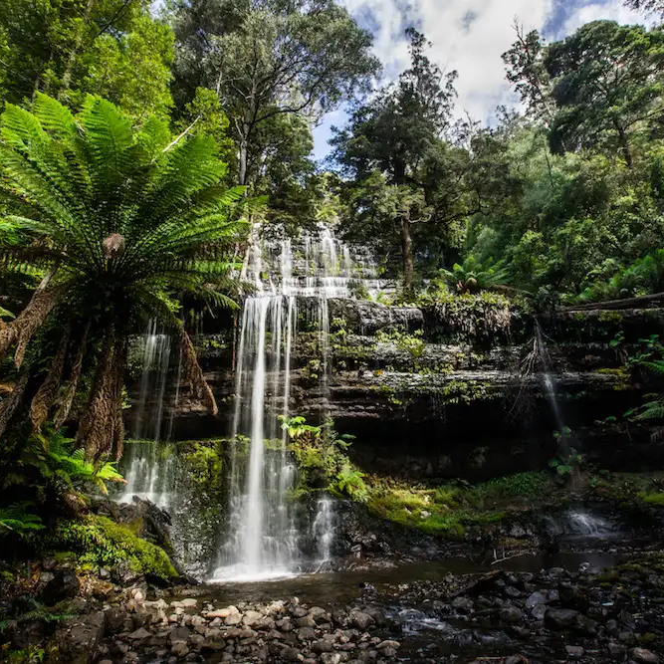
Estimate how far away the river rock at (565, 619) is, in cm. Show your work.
Edges: (544, 618), (582, 621)
Physical span ≈ 29.1 cm
Span in the image = √((582 - 544)² + (621 - 618)²) = 38 px
Focal length ≈ 420 px
Distance = focal length · physical span / span in the image = 420 · 29.1 / 38 = 321.6 cm
